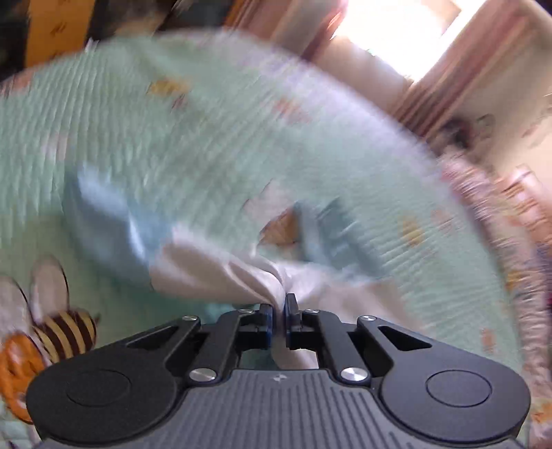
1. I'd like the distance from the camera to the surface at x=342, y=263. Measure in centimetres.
Around 35.6 centimetres
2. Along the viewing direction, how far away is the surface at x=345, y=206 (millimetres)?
Around 456 millimetres
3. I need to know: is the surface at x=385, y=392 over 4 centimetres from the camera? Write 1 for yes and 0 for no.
1
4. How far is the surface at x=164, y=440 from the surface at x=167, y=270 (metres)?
Around 0.142 metres
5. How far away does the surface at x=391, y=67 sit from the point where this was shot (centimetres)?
Around 177.7 centimetres
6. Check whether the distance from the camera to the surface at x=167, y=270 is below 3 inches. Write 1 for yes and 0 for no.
0
